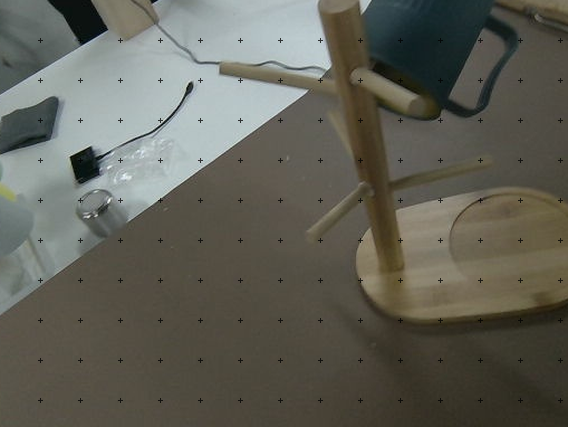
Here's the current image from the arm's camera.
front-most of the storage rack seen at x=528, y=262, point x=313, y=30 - the storage rack seen at x=528, y=262
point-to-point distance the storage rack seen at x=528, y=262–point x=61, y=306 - 19 inches
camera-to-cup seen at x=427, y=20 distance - 13 inches
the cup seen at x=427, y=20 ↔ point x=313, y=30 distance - 28 inches
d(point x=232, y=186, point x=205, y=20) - 25 inches
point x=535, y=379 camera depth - 16 inches
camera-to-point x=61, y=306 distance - 23 inches
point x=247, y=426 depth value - 18 inches
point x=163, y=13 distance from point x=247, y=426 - 40 inches
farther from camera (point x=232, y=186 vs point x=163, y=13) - point x=163, y=13
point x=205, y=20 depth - 44 inches
